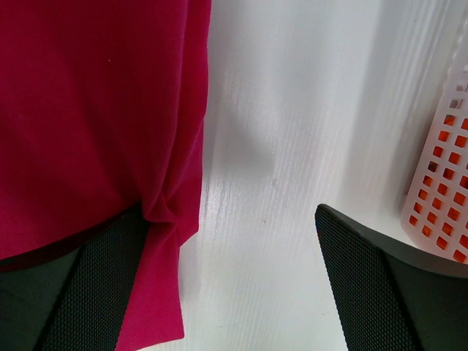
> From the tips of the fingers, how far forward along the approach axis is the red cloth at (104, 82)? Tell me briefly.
About 2.5 centimetres along the axis.
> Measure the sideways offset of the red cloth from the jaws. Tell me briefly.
Probably 5.2 centimetres to the left.
